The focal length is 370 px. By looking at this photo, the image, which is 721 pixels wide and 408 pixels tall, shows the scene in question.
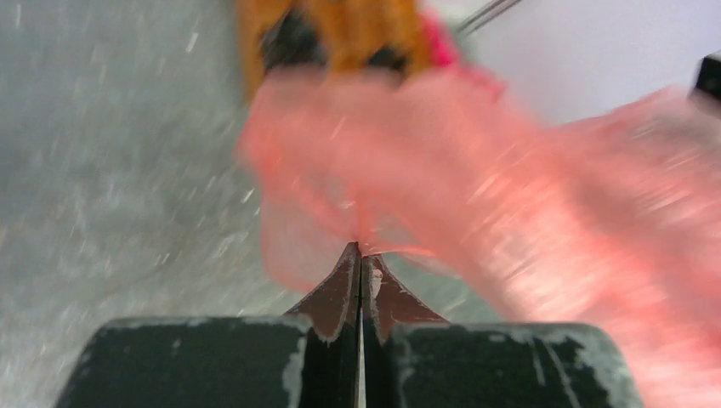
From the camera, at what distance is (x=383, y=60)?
1.855 feet

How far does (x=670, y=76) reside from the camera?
2.041 feet

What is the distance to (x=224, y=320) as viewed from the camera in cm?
3.3

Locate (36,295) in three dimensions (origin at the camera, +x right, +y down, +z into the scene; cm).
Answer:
(-29.3, 8.0, 32.2)

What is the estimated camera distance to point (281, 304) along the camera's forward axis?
1.508ft

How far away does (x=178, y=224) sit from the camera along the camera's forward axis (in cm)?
40.5

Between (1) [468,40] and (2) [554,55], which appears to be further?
(1) [468,40]

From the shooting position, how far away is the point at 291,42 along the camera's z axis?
1.588 feet

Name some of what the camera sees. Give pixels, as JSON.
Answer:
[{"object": "bag", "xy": [475, 170]}]

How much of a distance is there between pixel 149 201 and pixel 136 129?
0.081 meters

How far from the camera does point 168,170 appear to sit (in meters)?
0.409

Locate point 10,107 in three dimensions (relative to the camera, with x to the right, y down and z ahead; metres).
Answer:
(-0.328, -0.090, 0.336)

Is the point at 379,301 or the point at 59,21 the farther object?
the point at 59,21

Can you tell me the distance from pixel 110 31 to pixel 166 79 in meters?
0.070

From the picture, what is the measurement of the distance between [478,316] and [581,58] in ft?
1.792

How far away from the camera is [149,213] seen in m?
0.388

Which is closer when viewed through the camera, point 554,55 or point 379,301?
point 379,301

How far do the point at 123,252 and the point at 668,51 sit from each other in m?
0.861
